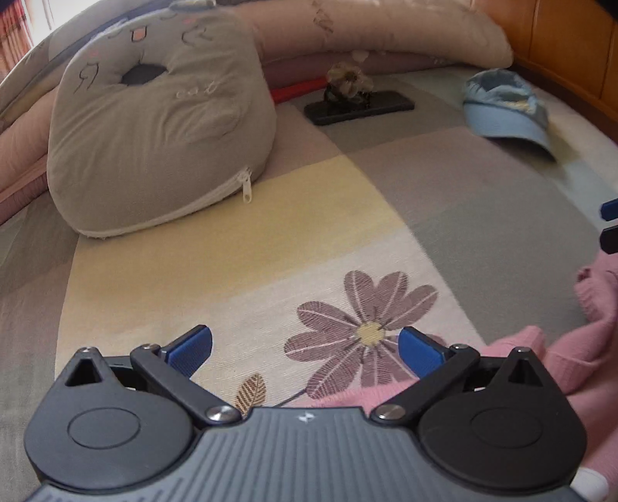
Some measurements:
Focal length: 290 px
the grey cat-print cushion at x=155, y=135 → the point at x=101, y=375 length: 29.3 cm
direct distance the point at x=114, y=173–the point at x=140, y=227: 7.5 cm
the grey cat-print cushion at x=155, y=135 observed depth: 27.2 cm
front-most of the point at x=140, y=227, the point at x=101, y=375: the point at x=101, y=375
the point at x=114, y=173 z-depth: 26.8 cm
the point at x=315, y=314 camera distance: 21.1 cm
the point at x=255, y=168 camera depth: 32.5 cm
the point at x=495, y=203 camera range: 26.7 cm
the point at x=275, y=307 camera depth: 21.8 cm
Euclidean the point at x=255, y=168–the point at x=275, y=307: 18.3 cm
